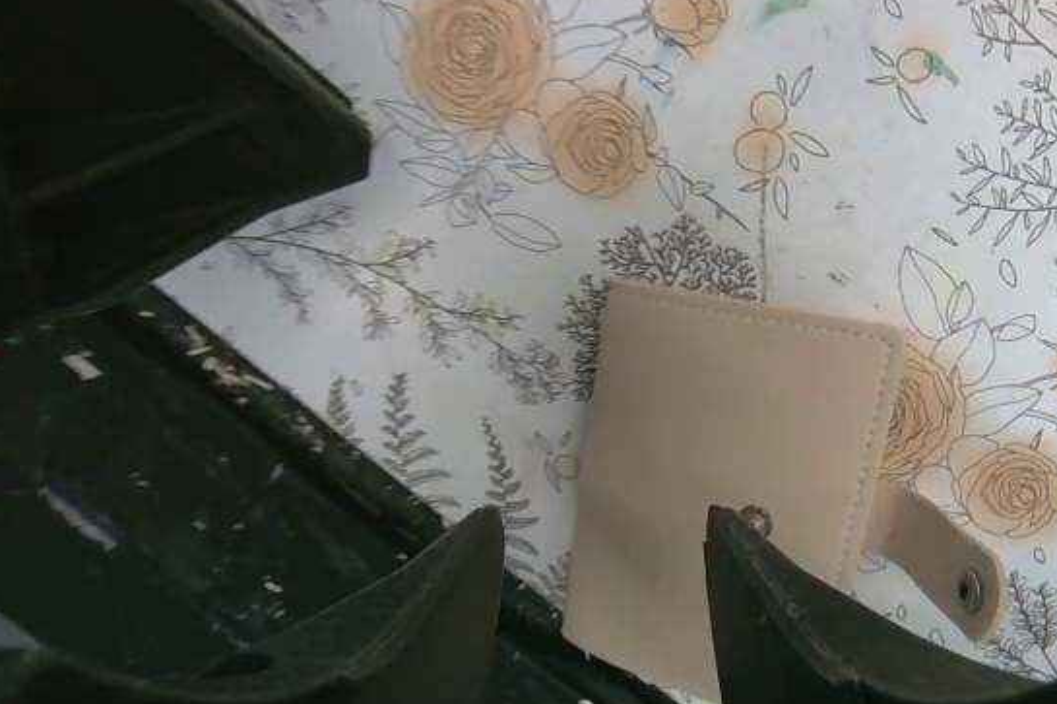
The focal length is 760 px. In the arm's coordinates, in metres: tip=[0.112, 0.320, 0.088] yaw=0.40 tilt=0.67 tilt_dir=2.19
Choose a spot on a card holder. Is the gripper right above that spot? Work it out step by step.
Card holder: pixel (745, 404)
Going straight down, the gripper lands at: (638, 462)
Error right in the image ≈ 0.027 m
Error up in the image ≈ 0.018 m
Image right, in the arm's axes = (cos(yaw), sin(yaw)) = (cos(0.40), sin(0.40)) = (0.921, 0.389)
Image up, in the arm's axes = (-sin(yaw), cos(yaw)) = (-0.389, 0.921)
Move = error right · image right + error up · image up = 0.027 · (0.921, 0.389) + 0.018 · (-0.389, 0.921) = (0.018, 0.027) m
New position = tip + move = (0.112, 0.320) + (0.018, 0.027) = (0.130, 0.347) m
Length of the move = √(0.018² + 0.027²) = 0.032 m
Lined up (within 0.02 m)? 0.032 ≥ 0.02, so no
